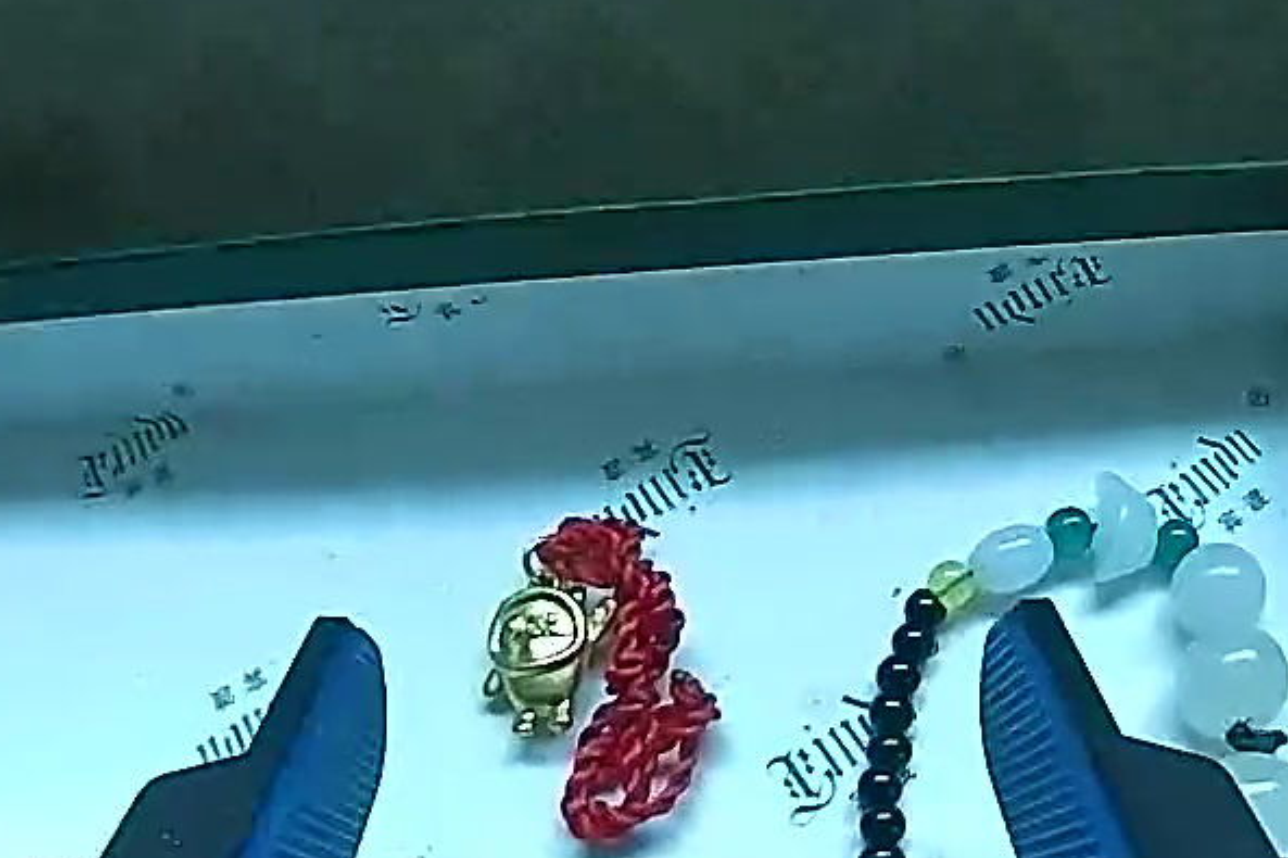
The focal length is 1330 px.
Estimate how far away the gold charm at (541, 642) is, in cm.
16.0
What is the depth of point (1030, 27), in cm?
44.0
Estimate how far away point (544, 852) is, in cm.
14.2
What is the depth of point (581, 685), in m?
0.154
